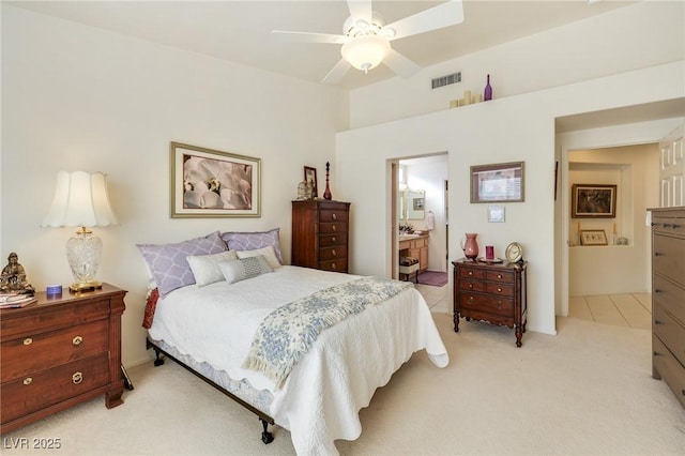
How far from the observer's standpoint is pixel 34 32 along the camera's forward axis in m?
2.39

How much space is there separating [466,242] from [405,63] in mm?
2073

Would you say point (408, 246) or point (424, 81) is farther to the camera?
point (408, 246)

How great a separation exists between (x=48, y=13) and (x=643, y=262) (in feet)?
25.6

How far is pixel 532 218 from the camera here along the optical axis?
3.43 meters

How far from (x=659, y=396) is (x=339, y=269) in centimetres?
314

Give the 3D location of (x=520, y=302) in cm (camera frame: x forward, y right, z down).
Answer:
(312, 180, 75)

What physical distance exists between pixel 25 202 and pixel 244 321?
6.54 feet

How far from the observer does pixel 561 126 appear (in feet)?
11.8

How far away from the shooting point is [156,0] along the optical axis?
2.55 m

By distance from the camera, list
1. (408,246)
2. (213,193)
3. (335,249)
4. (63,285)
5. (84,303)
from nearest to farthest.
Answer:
(84,303) → (63,285) → (213,193) → (335,249) → (408,246)

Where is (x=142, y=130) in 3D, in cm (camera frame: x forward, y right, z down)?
(291, -188, -92)

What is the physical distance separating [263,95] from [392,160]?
1.95 m

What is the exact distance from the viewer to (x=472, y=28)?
340 centimetres

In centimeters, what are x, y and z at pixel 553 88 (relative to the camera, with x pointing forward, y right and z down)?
(323, 221, -146)

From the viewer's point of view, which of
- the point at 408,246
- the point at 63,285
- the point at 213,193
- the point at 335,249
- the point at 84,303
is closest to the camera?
the point at 84,303

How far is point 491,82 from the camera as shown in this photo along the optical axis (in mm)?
3932

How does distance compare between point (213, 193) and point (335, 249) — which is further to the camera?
point (335, 249)

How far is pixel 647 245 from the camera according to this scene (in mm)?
4852

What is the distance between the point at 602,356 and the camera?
9.21ft

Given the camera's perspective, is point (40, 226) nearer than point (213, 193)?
Yes

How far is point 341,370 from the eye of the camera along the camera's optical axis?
5.52ft

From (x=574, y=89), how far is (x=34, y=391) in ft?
16.4
